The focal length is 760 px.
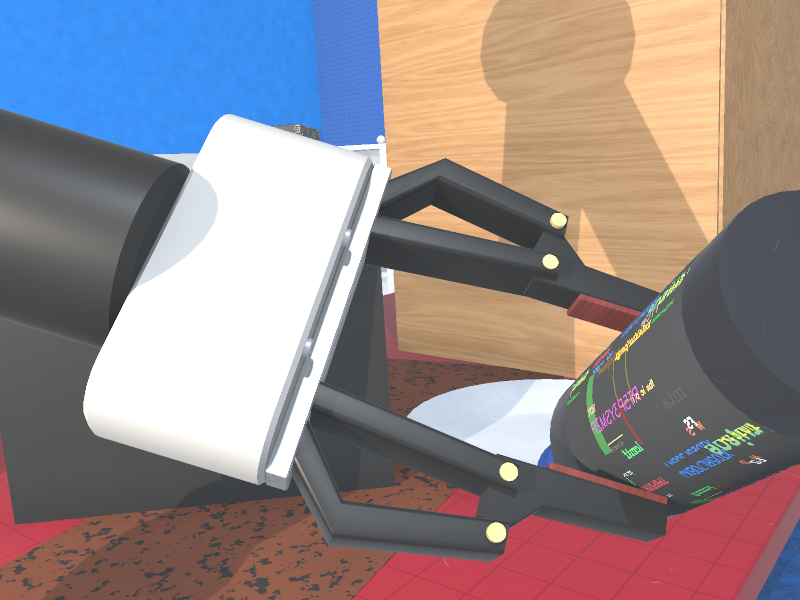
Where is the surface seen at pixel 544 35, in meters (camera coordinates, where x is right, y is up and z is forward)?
(0.161, 0.294, 0.845)

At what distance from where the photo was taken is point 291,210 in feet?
0.66

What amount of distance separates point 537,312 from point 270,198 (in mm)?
740

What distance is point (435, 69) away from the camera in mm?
952

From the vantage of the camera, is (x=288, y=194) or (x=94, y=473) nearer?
(x=288, y=194)

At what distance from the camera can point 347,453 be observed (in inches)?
24.23

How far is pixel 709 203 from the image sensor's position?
757 millimetres

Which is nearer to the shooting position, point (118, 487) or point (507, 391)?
point (118, 487)

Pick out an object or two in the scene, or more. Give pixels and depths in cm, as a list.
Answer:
- bottle (699, 373): 15.2 cm

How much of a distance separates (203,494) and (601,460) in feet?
1.55

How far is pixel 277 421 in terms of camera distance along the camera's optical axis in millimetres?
178

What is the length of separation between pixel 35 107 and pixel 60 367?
3557 millimetres

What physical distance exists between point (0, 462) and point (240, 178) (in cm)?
65.8

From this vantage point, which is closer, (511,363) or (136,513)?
(136,513)

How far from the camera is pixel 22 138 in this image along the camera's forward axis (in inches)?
7.49

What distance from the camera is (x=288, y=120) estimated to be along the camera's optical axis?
15.089 feet

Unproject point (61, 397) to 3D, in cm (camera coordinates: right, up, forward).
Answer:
(-26.0, -7.5, 58.3)

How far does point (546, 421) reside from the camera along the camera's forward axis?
743mm
